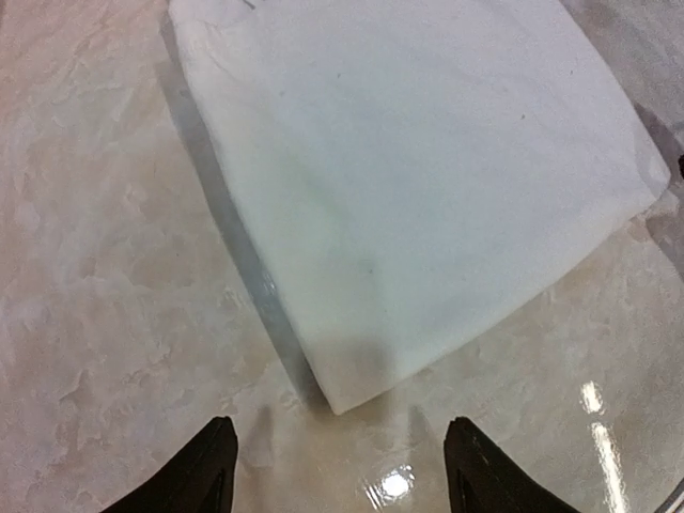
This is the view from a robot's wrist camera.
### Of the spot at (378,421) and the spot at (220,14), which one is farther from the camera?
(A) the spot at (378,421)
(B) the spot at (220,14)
(B)

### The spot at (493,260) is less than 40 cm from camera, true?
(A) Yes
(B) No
(A)

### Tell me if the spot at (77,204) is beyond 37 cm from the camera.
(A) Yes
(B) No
(B)

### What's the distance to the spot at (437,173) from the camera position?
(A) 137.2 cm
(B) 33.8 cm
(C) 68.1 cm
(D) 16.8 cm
(D)

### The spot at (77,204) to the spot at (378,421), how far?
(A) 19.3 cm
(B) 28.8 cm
(A)

